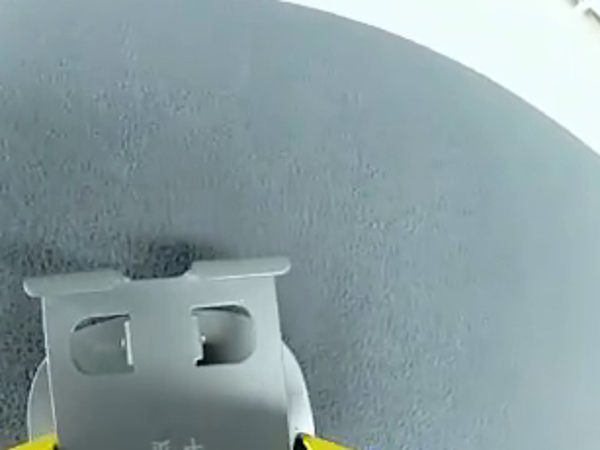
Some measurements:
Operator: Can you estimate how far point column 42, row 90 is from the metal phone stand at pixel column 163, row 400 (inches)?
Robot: roughly 4.1 in
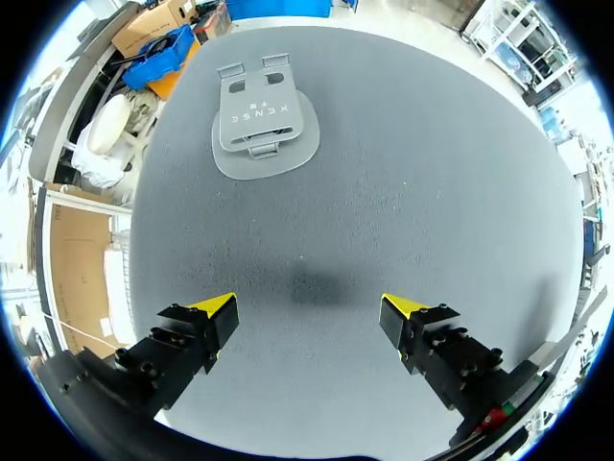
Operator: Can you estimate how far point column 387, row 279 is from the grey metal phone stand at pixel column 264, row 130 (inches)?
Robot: roughly 5.2 in
